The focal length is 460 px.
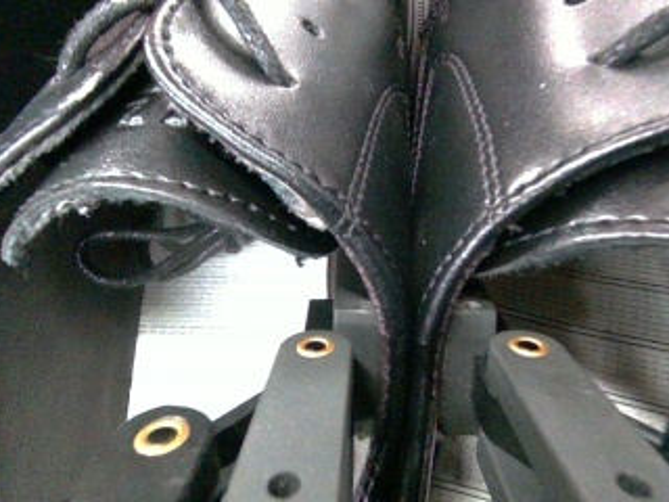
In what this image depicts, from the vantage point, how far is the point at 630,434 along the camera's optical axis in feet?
0.172

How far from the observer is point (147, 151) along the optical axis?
7.6 cm

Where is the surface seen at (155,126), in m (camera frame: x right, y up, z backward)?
(-0.030, 0.021, -0.079)

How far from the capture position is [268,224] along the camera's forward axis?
0.077 metres

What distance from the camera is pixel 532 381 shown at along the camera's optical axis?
0.064 m

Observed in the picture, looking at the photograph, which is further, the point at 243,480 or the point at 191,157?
the point at 191,157

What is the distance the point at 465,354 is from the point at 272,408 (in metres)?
0.037

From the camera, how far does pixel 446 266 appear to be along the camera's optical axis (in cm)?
7.6

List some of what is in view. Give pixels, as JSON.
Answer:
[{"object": "shoes", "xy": [500, 126]}]

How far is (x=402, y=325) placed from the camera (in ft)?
0.256

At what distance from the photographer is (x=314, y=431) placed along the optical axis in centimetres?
5.6

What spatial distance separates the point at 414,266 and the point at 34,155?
7.3 cm

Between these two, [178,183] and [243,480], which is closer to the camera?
[243,480]

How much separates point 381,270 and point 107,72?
0.060 meters

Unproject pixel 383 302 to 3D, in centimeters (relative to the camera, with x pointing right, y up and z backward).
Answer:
(0.8, -0.9, -7.6)

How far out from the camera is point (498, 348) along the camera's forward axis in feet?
0.236

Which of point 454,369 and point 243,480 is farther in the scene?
point 454,369

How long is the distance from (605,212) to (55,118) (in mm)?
93
